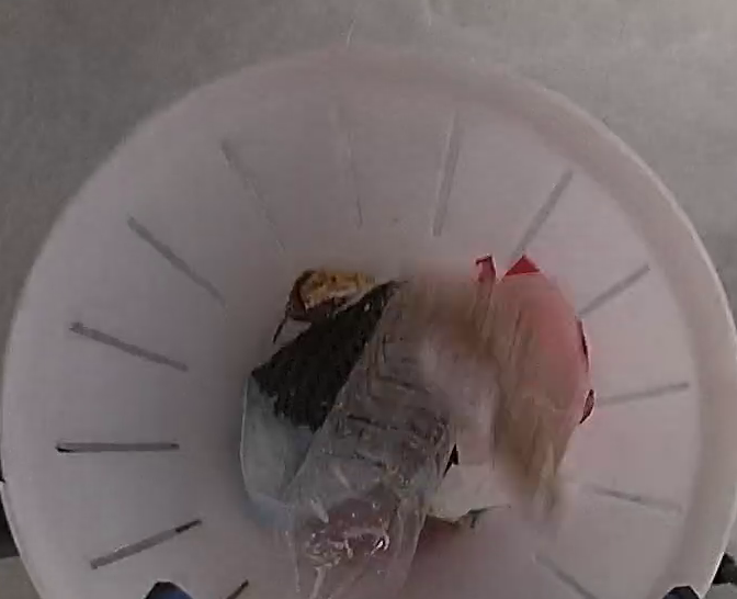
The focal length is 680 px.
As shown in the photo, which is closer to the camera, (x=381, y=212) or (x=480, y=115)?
(x=480, y=115)

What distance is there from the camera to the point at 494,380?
0.317 m

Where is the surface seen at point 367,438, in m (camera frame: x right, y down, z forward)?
(-0.001, 0.069, 0.332)

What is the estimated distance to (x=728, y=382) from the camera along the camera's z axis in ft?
0.659

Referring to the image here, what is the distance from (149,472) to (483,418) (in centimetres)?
16.0

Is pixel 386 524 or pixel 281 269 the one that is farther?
pixel 281 269

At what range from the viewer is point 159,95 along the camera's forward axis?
83.3cm

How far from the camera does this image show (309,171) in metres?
0.292

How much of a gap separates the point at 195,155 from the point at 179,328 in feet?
0.312

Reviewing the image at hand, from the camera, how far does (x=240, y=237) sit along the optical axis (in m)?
0.311

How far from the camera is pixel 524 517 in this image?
337 millimetres

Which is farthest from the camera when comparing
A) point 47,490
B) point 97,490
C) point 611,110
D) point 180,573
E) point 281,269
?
point 611,110

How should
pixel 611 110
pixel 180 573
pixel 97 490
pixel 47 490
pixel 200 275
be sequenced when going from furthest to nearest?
pixel 611 110 → pixel 200 275 → pixel 180 573 → pixel 97 490 → pixel 47 490

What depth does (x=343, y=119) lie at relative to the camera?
26.4 cm

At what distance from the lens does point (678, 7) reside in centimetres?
83.6

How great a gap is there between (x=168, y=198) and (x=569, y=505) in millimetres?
227

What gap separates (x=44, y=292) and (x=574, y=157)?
0.638 feet

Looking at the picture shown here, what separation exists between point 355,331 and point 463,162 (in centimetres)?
13.3

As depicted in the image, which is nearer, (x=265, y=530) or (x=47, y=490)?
(x=47, y=490)

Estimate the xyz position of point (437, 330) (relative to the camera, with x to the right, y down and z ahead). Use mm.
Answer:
(34, 15, 332)

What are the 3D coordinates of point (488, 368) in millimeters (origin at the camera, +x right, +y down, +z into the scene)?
(57, 32, 318)

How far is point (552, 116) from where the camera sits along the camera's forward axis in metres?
0.227

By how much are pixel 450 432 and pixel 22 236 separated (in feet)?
2.308
